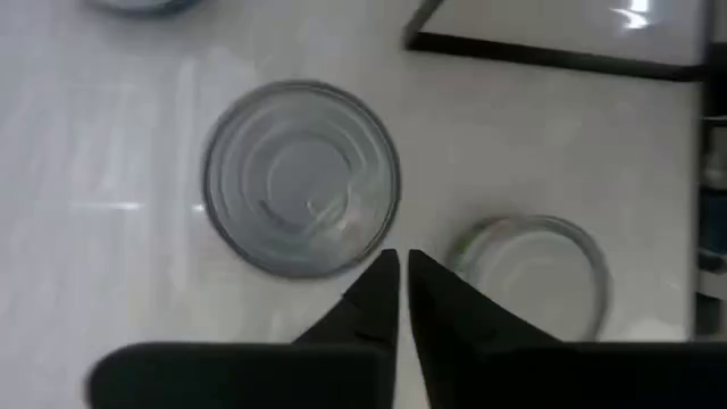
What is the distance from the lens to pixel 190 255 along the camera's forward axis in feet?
0.610

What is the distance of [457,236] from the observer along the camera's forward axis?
0.718ft

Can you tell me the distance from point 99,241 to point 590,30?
0.312 metres

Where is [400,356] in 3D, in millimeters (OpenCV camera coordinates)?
(20, 86, 213)

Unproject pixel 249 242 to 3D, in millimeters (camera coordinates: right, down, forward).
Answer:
(-61, 18, 190)

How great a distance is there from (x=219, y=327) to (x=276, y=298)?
32mm

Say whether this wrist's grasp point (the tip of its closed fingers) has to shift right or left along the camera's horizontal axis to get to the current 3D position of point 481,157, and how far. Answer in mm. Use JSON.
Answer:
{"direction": "right", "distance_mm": 59}

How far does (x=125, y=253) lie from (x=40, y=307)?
0.044 metres

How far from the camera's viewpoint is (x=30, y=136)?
0.169m

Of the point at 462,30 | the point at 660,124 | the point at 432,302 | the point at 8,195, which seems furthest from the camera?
the point at 660,124

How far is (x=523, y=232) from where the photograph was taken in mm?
193

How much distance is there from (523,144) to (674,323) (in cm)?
17.5

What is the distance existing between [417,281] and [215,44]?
0.166m

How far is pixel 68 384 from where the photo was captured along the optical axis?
6.90 inches

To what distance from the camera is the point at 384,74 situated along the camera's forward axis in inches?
8.13

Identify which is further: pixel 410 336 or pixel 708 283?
pixel 708 283

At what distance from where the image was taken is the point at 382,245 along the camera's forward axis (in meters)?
0.208

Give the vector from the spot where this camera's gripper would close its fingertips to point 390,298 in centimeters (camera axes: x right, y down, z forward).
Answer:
(-0.5, -0.1, -3.5)

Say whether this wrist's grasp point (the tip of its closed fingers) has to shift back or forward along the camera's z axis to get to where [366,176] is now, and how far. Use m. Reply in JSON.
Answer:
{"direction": "forward", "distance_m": 0.093}

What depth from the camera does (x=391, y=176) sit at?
0.679ft

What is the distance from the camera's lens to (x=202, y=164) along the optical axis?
186 millimetres

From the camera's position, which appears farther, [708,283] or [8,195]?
[708,283]

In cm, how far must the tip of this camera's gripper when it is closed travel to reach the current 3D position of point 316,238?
9.6

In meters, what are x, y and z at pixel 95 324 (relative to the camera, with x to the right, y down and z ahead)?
(-0.132, 0.057, 0.177)

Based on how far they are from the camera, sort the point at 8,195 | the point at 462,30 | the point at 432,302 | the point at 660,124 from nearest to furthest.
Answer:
the point at 432,302 < the point at 8,195 < the point at 462,30 < the point at 660,124

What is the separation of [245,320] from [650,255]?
0.882ft

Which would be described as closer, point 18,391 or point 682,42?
point 18,391
